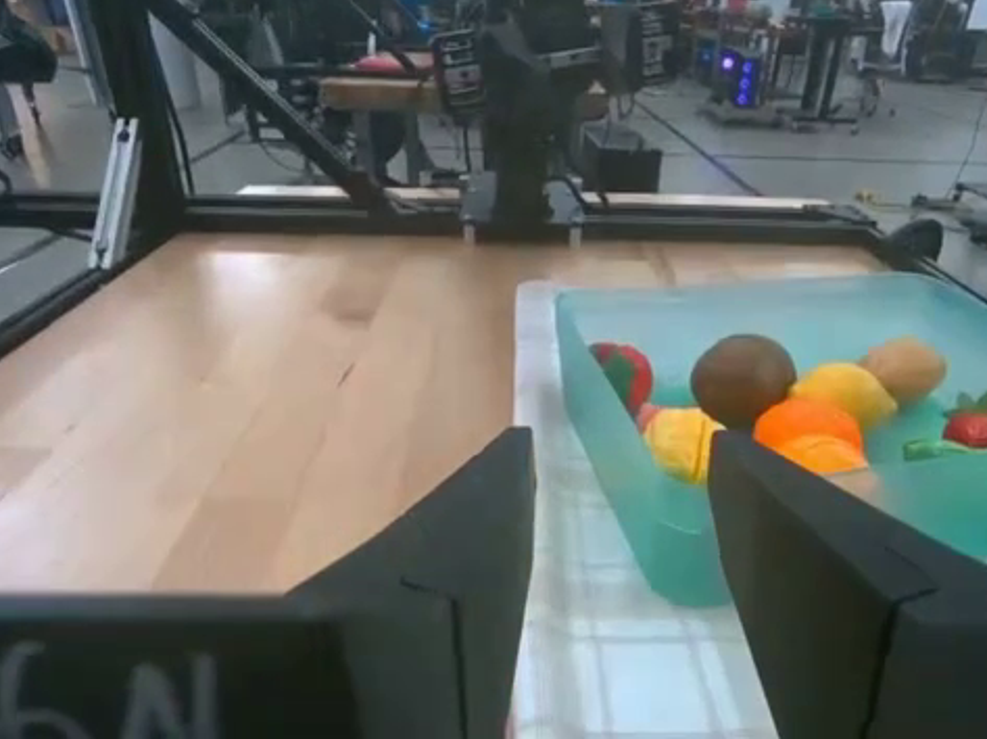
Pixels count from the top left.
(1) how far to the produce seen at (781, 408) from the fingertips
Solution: The produce seen at (781, 408) is 10.3 inches away.
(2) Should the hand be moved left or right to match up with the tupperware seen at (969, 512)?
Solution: It's right for the tupperware seen at (969, 512).
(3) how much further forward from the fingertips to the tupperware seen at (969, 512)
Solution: 5.6 inches.
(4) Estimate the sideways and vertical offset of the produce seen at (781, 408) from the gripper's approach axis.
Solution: Go 4.3 inches right and 3.6 inches down.
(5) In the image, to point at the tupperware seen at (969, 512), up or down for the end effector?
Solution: Looks like down.
